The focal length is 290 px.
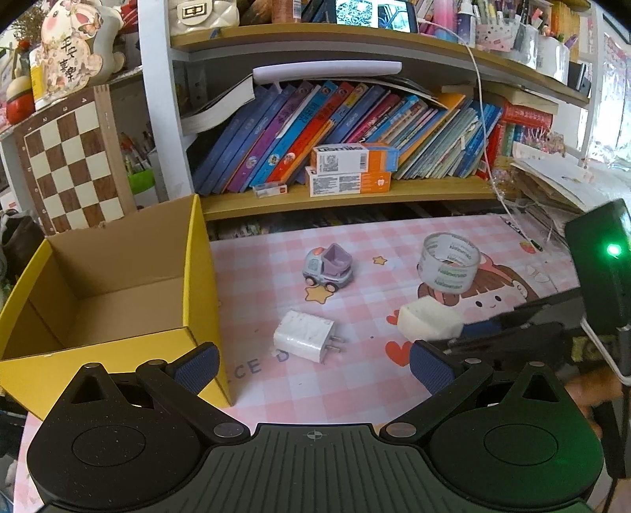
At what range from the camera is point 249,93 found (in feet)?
1.24

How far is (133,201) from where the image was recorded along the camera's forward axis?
1.092 feet

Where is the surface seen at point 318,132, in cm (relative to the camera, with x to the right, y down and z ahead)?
(0.4, -23.9, 46.2)

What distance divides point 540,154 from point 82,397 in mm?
832

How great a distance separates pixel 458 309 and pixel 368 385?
159mm

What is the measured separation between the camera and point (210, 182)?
49.3cm

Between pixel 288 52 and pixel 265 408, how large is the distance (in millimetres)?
643

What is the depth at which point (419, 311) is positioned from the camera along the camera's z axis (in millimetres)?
263

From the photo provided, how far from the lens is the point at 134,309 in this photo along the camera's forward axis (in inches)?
13.31

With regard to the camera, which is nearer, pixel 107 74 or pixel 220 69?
pixel 107 74

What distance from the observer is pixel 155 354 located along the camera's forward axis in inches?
6.96

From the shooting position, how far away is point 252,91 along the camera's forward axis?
376mm

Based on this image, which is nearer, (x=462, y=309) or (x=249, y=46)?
(x=462, y=309)

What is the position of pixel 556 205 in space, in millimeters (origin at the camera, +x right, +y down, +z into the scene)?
(489, -138, 440)

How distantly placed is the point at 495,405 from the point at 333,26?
1.509ft

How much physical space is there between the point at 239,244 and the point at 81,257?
0.25 m

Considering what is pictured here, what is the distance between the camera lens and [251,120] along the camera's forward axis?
0.45 metres

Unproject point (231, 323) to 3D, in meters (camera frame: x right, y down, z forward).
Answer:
(-0.099, 0.059, 0.329)

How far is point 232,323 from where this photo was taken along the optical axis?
1.078 feet

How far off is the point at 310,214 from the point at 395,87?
318mm

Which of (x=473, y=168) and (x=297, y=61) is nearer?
(x=297, y=61)

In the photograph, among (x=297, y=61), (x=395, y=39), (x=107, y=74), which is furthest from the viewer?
(x=297, y=61)

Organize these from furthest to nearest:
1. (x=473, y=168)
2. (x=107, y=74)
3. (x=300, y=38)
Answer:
(x=473, y=168) → (x=300, y=38) → (x=107, y=74)
